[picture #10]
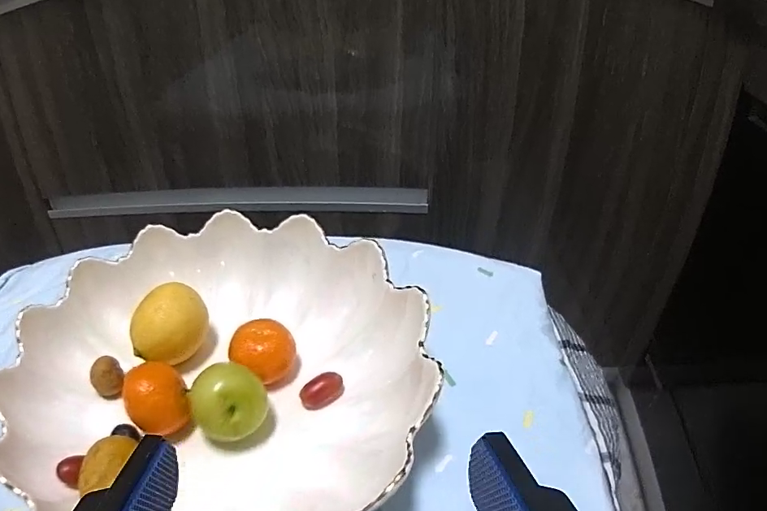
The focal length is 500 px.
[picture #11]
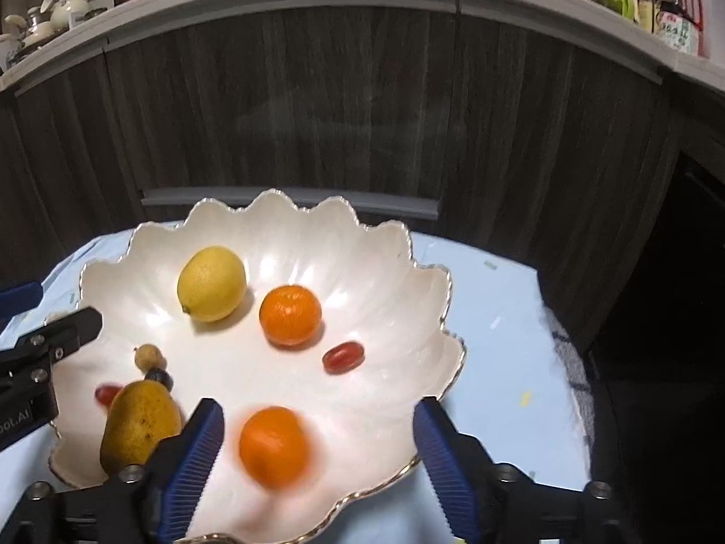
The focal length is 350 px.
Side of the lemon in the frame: left.
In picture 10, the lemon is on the left.
